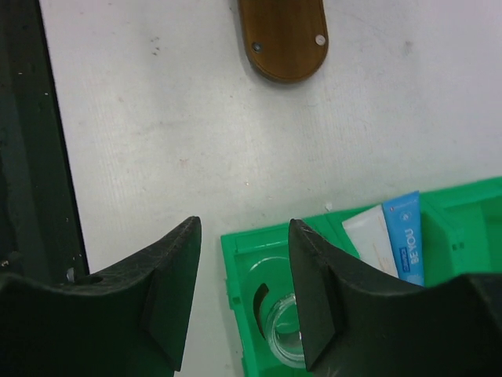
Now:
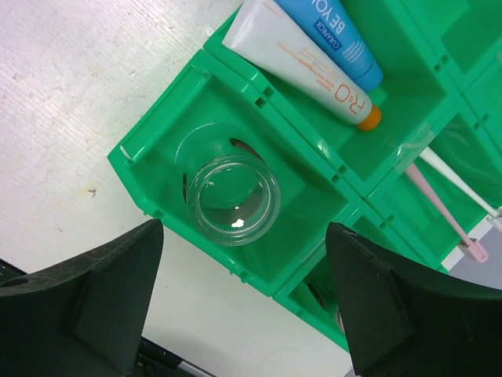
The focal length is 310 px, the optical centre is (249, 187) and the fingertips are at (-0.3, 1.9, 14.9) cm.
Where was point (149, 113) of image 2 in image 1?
[264, 230]
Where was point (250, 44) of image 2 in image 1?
[357, 233]
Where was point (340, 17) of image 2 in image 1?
[418, 254]
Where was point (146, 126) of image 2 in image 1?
[258, 236]
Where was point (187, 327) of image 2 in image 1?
out of view
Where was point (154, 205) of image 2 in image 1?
[238, 292]
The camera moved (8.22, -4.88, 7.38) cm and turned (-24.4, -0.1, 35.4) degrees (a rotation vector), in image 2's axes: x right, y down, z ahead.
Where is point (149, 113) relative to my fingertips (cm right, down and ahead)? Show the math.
Same point in image 1: (264, 230)
Lens distortion: small
Without the rotation = (264, 230) rotated by (24.4, 0.1, -35.4) degrees = (247, 86)
Parallax in x = 247 - 149 = 98 px
Pixels from centre = 247 - 249 = -2 px
Depth = (focal length * move right - pixels from centre * move ahead) / parallax = (310 * 8.22 - (-2) * 7.38) / 98 = (2548.2 - (-14.76)) / 98 = 2562.96 / 98 = 26.2 cm
Right of the camera = (x - centre x) * depth / focal length = (149 - 249) * 26.2 / 310 = -8.5 cm
Down from the camera = (y - centre y) * depth / focal length = (113 - 187) * 26.2 / 310 = -6.3 cm
Offset = (right, down, depth) - fingertips = (-8.5, -6.3, 26.2) - (-0.3, 1.9, 14.9) = (-8.2, -8.2, 11.3) cm
If I closed now, would that point be between the fingertips? no
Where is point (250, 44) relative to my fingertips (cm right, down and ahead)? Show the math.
Same point in image 1: (357, 233)
Lens distortion: small
Without the rotation = (357, 233) rotated by (24.4, 0.1, -35.4) degrees = (331, 28)
Parallax in x = 331 - 250 = 81 px
Pixels from centre = 331 - 249 = 82 px
Depth = (focal length * move right - pixels from centre * move ahead) / parallax = (310 * 8.22 - 82 * 7.38) / 81 = (2548.2 - 605.16) / 81 = 1943.04 / 81 = 24.0 cm
Right of the camera = (x - centre x) * depth / focal length = (250 - 249) * 24.0 / 310 = 0.1 cm
Down from the camera = (y - centre y) * depth / focal length = (44 - 187) * 24.0 / 310 = -11.1 cm
Offset = (right, down, depth) - fingertips = (0.1, -11.1, 24.0) - (-0.3, 1.9, 14.9) = (0.4, -13.0, 9.1) cm
If I closed now, would that point be between the fingertips? no
